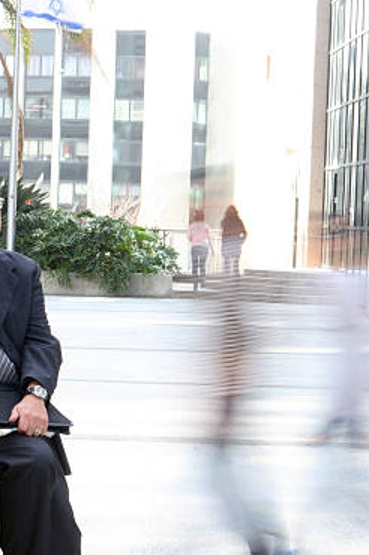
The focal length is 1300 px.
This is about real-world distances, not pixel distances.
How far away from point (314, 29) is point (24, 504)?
106 ft

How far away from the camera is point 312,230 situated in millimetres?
32789

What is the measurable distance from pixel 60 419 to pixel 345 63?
28.7 m

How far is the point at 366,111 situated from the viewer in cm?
2870

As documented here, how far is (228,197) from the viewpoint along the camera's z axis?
2654 mm

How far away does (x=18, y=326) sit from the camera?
12.7ft

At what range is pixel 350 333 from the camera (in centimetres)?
477

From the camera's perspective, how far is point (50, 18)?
31.3m

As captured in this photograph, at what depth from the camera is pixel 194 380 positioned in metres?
5.06

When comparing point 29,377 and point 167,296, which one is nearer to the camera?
point 29,377

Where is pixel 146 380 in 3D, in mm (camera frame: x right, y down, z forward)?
(-352, 946, 11928)

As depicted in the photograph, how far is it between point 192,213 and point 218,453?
2032mm

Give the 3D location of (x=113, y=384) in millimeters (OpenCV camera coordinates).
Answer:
(-634, 954, 11514)

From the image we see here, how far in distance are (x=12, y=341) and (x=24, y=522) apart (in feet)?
2.23

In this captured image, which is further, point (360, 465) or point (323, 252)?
point (323, 252)

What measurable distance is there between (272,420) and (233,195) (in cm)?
666

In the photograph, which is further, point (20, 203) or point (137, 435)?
point (20, 203)

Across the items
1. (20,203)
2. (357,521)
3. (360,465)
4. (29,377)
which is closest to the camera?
(29,377)

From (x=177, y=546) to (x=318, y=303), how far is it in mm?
1374

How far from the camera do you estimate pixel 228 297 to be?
4.41m

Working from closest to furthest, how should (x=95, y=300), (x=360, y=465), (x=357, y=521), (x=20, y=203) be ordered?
1. (x=357, y=521)
2. (x=360, y=465)
3. (x=95, y=300)
4. (x=20, y=203)

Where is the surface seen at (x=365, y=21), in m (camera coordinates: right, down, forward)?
(3.98, -5.63, 28.96)

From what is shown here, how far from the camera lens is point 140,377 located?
12.2 metres
